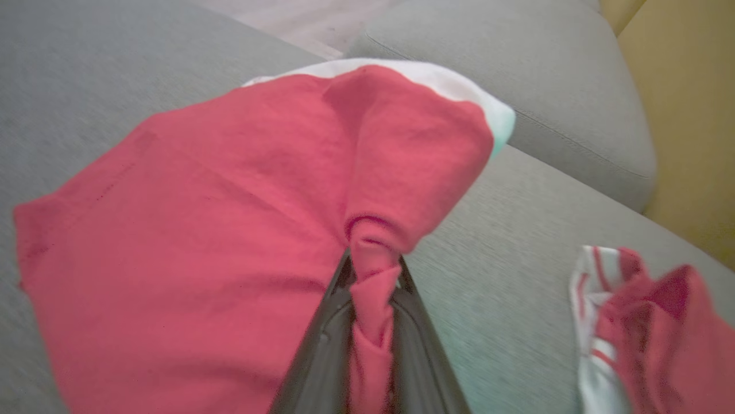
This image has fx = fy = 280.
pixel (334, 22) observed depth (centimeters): 121.8
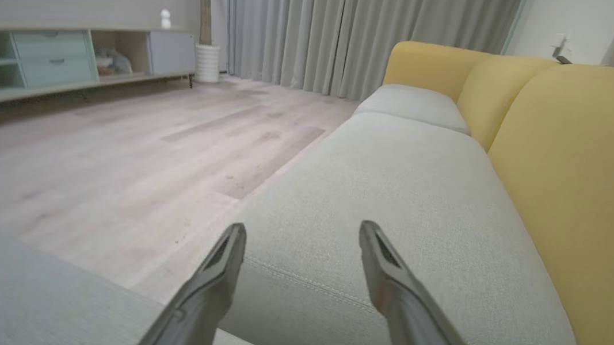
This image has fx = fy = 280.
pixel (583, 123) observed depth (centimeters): 61.3
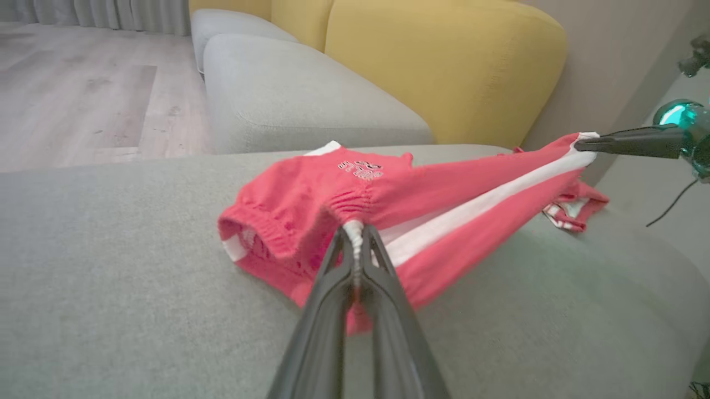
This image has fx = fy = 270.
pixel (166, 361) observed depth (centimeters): 15.6
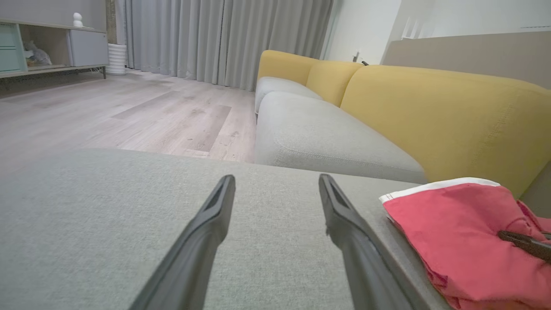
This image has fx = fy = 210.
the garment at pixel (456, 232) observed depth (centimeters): 23.3
